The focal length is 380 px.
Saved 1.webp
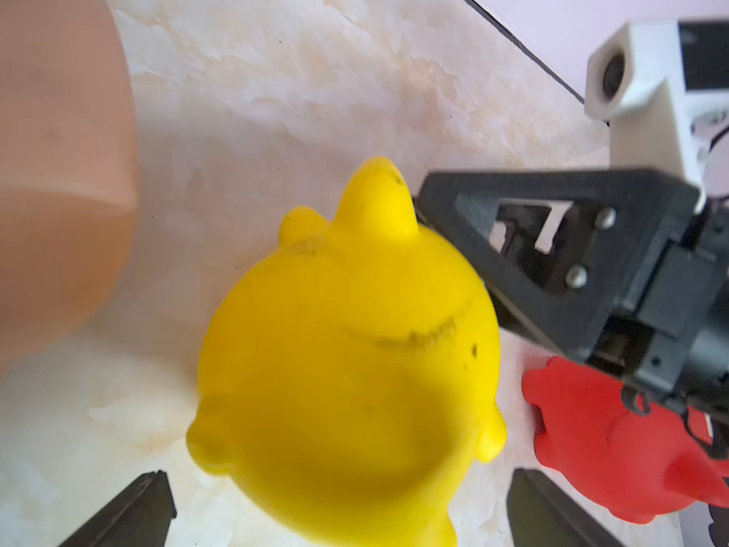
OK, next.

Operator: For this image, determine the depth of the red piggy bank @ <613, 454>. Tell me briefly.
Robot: It's 0.25 metres away.
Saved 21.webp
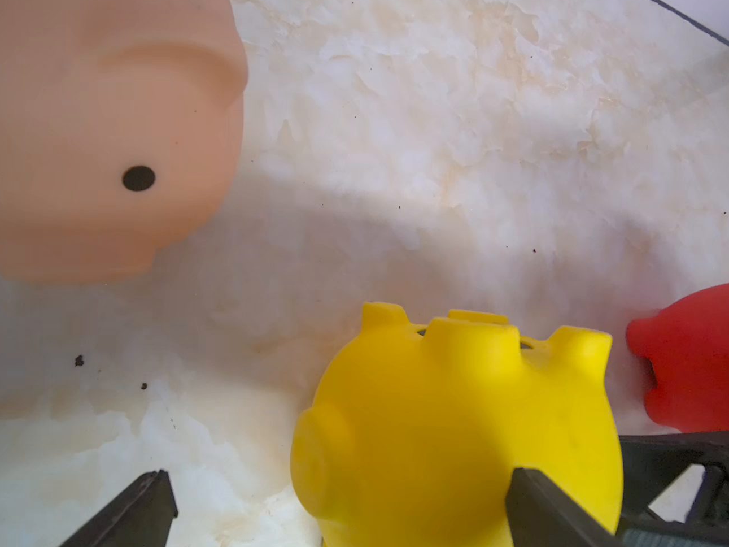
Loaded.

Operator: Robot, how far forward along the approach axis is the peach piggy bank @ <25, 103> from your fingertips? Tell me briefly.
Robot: Something like 0.02 metres.
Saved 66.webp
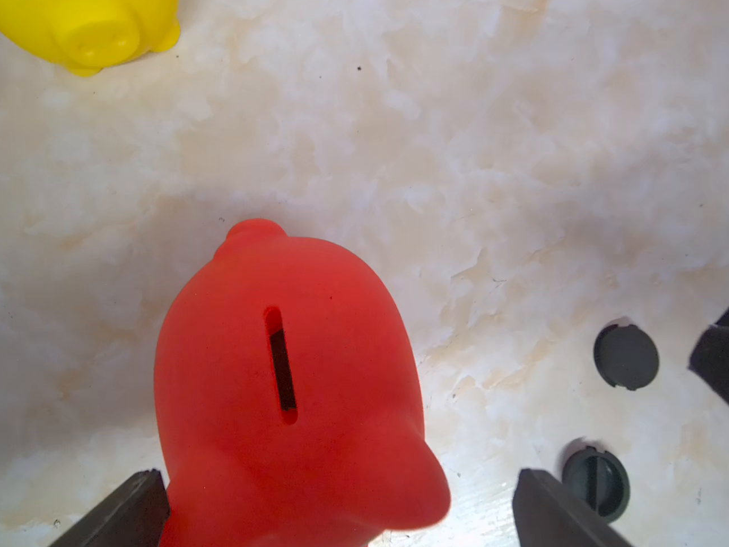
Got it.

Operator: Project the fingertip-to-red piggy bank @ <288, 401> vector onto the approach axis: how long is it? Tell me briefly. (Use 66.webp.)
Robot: I'd say 0.02 metres.
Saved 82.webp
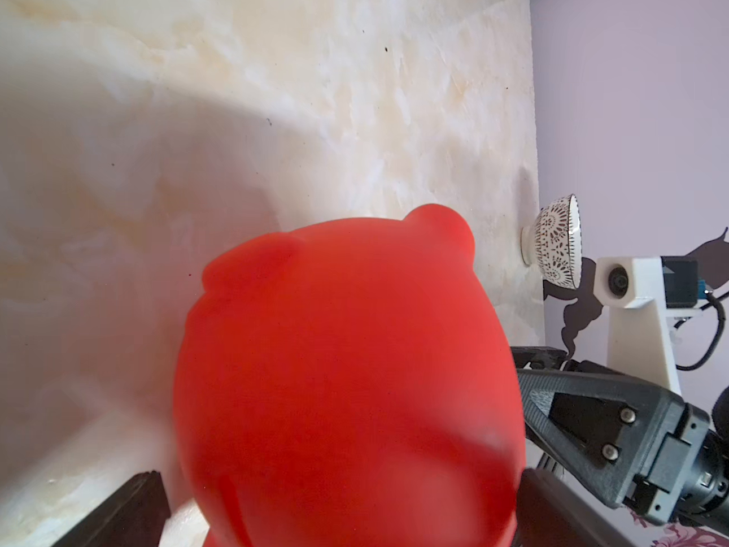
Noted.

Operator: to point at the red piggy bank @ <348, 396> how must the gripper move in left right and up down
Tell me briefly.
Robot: Shift 0.00 metres to the right and 0.03 metres up.
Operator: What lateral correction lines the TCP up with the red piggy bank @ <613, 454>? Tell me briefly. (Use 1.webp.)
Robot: Probably 0.19 metres to the right.
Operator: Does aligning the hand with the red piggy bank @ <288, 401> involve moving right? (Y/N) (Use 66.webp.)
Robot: N
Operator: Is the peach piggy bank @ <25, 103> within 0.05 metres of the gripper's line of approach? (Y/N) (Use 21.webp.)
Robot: N
